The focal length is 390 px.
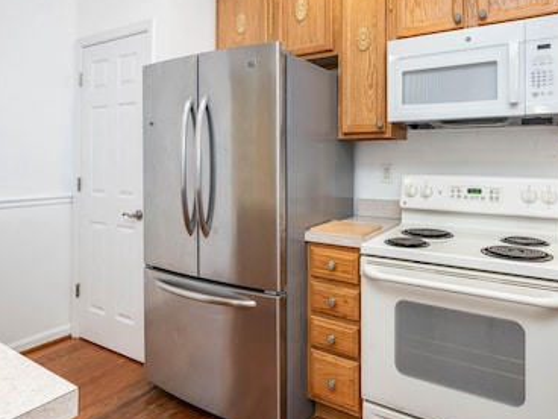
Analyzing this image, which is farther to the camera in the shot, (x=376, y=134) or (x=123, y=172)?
(x=123, y=172)

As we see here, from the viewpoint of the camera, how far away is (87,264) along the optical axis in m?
2.89

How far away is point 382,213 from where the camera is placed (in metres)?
2.32

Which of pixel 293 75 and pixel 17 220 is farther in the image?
pixel 17 220

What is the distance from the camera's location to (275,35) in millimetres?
2262

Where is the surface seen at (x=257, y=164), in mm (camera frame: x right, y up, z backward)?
(-90, 208, -1740)

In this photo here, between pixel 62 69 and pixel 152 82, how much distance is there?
1180mm

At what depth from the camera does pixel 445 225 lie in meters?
1.97

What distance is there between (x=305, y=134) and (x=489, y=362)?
122 cm

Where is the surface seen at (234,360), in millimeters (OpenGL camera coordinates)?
(-197, -693, -1900)

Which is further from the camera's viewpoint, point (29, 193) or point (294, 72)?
point (29, 193)

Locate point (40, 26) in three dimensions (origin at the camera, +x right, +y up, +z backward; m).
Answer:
(-1.59, 1.25, -2.68)

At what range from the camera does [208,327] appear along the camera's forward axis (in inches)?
77.4

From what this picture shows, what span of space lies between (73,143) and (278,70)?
1.94 metres

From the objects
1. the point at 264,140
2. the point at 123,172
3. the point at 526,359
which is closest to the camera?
the point at 526,359

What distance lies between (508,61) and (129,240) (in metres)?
2.37

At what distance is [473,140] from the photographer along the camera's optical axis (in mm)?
1985

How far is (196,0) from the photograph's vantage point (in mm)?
2437

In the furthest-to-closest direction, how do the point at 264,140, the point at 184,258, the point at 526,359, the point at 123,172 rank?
1. the point at 123,172
2. the point at 184,258
3. the point at 264,140
4. the point at 526,359

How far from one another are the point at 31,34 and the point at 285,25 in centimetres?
173

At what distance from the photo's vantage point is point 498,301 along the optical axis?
1361 millimetres

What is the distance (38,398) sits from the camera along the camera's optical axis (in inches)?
24.5

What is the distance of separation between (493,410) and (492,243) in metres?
0.64
